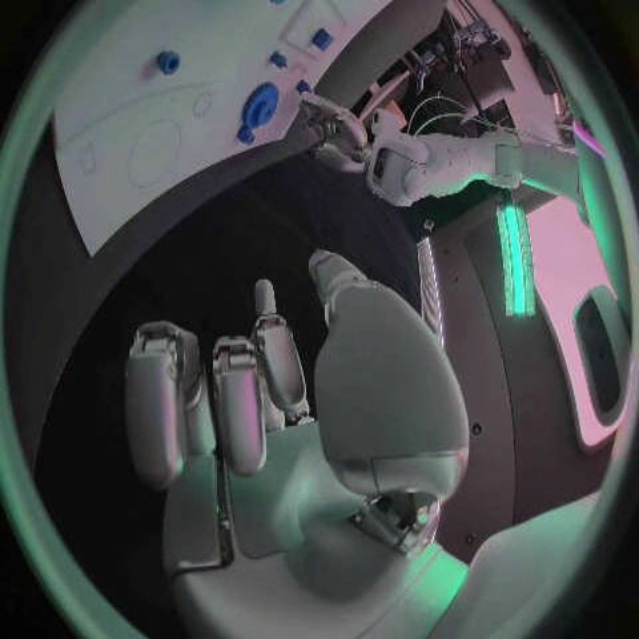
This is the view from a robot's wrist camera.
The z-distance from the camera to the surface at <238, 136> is 201 millimeters.
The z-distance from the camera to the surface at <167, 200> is 181 millimeters.
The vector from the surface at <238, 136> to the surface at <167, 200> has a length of 128 millimeters.
